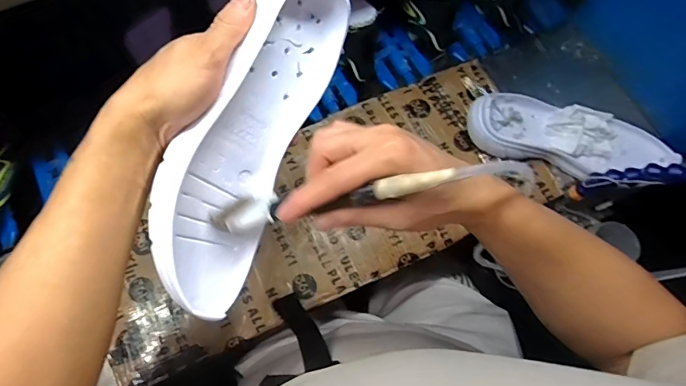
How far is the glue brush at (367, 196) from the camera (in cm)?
30.3
